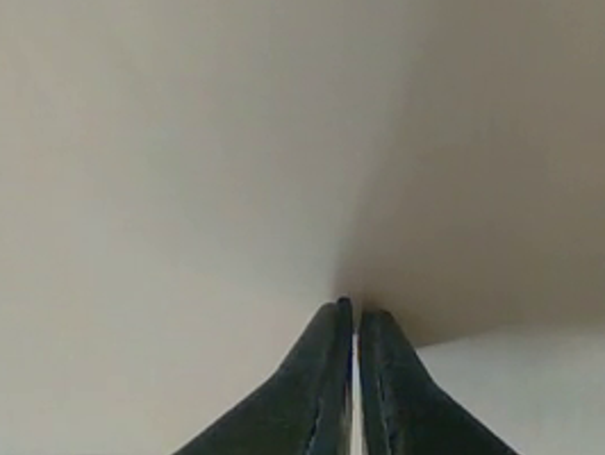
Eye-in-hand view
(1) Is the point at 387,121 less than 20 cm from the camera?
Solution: Yep
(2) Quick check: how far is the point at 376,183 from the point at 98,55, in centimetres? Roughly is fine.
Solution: 5 cm or so.
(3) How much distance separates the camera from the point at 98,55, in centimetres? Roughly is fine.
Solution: Somewhere near 14 cm.
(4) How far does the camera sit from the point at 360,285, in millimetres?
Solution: Close to 146 mm.
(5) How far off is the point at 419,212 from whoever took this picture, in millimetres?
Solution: Close to 134 mm.
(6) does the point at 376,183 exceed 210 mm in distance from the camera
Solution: Nope
